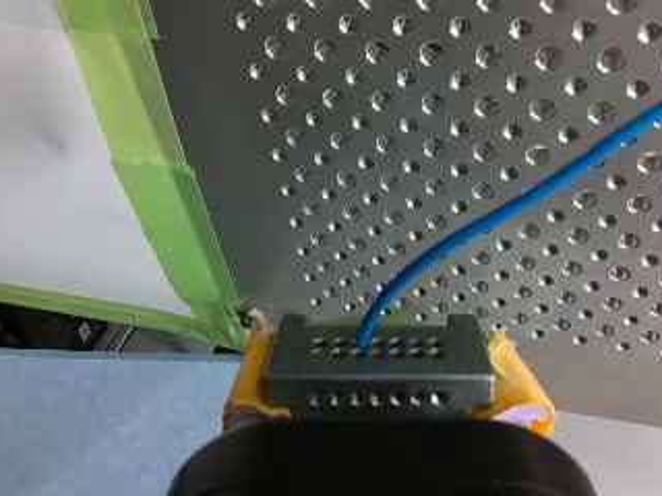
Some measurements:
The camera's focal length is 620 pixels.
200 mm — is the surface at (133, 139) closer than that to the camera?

no

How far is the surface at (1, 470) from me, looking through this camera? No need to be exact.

Looks like 511 mm.

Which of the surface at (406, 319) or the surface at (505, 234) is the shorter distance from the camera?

It's the surface at (505, 234).

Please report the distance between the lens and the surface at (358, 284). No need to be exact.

Depth: 330 mm.

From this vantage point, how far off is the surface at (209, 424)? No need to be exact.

Close to 460 mm.

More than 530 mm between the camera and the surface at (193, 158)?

no

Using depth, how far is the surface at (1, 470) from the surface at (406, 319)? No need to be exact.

377 mm

